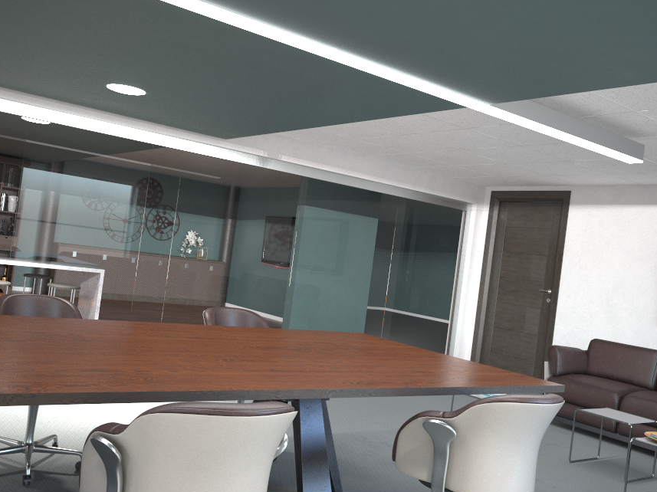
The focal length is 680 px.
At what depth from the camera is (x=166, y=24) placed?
2.92 m

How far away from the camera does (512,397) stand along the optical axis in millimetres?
2191

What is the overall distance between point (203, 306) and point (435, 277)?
2.92 metres

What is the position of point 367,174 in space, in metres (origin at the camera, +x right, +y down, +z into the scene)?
(0.40, -0.73, 6.93)

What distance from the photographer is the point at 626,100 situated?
3774 millimetres

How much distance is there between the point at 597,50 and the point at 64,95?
3.65 m

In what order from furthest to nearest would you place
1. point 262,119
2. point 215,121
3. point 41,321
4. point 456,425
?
point 215,121, point 262,119, point 41,321, point 456,425

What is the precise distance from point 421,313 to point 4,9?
18.3 feet

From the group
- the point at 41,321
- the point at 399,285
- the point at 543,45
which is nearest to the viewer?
the point at 543,45

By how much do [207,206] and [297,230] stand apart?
0.99 metres

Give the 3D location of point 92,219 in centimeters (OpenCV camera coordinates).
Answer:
(-188, -21, 536)

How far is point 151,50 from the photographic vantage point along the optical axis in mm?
3364

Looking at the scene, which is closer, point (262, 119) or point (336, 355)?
point (336, 355)

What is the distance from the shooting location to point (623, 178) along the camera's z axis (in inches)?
248

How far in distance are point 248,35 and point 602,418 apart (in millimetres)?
3494

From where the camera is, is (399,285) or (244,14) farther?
(399,285)

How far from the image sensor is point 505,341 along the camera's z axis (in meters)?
7.64

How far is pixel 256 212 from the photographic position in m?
6.27

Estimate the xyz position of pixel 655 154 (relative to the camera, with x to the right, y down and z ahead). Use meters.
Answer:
(2.42, -0.68, 5.09)

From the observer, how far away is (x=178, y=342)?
2.71 meters

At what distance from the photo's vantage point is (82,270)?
17.5 feet

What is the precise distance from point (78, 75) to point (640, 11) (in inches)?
125
